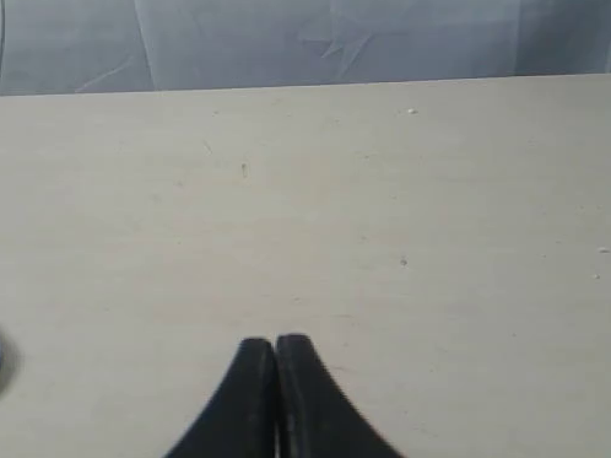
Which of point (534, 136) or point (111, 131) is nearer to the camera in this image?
point (534, 136)

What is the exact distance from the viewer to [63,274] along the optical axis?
0.41 metres

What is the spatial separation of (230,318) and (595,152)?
337mm

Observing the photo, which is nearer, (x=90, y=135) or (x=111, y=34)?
(x=90, y=135)

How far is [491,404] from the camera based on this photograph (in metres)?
0.32

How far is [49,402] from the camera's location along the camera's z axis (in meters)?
0.33

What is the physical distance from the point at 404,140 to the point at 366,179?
75 mm

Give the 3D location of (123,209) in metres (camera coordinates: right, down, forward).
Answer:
(-0.145, -0.016, 0.474)

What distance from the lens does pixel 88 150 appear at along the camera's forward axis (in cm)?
56.0

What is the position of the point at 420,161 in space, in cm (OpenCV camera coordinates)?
(9.6, -5.7, 51.4)

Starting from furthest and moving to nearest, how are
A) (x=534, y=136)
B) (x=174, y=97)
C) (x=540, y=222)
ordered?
1. (x=174, y=97)
2. (x=534, y=136)
3. (x=540, y=222)

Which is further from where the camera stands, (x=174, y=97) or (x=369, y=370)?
(x=174, y=97)

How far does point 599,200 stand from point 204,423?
0.44 m

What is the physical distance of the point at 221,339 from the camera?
357 mm

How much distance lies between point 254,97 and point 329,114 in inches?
3.69

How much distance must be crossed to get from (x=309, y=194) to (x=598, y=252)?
204mm

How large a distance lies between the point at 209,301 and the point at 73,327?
0.09 metres

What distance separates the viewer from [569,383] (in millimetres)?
325

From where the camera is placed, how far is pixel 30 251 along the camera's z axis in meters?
0.43

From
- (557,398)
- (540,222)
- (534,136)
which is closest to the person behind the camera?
(557,398)

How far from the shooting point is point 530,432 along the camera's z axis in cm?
30.2

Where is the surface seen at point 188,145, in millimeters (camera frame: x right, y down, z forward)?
(-109, -78, 557)

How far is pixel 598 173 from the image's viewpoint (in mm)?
486
